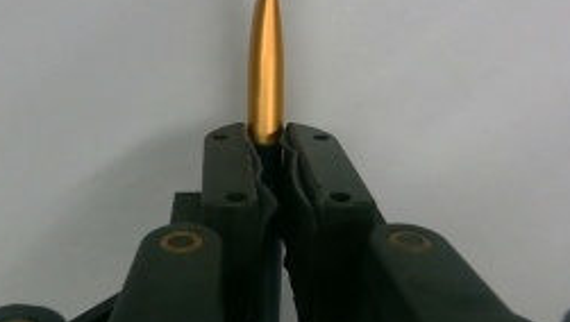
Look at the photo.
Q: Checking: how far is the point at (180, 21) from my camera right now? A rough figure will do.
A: 11 cm
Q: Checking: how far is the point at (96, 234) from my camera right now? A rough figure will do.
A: 11 cm
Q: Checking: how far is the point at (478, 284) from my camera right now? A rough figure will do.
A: 7 cm
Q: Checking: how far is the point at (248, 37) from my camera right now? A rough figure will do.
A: 11 cm
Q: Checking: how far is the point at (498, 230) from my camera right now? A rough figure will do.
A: 12 cm
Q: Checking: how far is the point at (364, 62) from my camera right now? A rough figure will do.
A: 12 cm
